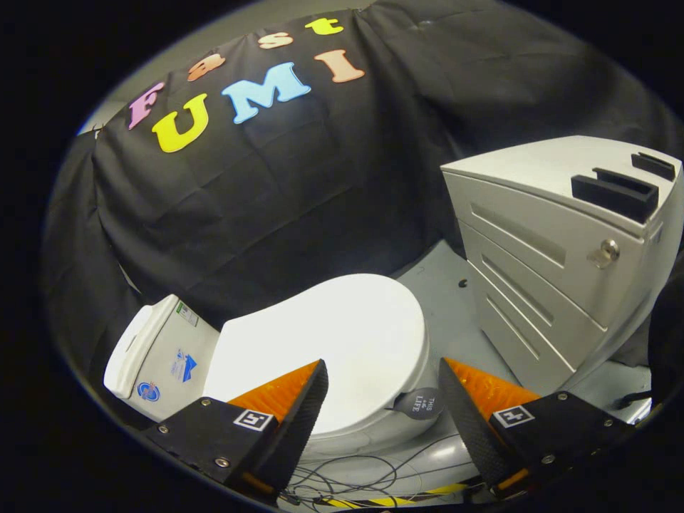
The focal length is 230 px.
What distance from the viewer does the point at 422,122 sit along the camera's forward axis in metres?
0.882

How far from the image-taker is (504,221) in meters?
0.253

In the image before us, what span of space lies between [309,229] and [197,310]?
0.740 m

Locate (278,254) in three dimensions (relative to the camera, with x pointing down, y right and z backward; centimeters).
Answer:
(-1.1, -28.1, -101.1)

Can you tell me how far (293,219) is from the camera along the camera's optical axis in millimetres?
976

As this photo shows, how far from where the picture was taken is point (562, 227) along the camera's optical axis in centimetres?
13.9

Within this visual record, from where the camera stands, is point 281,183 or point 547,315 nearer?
point 547,315

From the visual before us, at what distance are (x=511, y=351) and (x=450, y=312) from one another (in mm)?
372

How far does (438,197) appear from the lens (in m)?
1.086

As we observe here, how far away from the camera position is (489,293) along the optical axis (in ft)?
1.344

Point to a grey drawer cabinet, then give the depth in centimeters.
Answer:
[551,278], 18.3 centimeters

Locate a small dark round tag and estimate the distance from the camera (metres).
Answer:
(422, 404), 0.151 metres

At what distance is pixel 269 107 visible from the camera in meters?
0.785

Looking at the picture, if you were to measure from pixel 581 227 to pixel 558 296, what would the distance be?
11.2cm

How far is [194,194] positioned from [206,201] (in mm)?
82

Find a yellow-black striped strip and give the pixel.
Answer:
[387, 500]

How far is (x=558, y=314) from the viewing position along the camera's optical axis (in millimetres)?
180

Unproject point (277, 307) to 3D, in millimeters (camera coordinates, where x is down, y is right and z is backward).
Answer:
(115, -134, -452)

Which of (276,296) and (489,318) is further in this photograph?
(276,296)

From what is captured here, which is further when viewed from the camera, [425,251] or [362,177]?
[425,251]
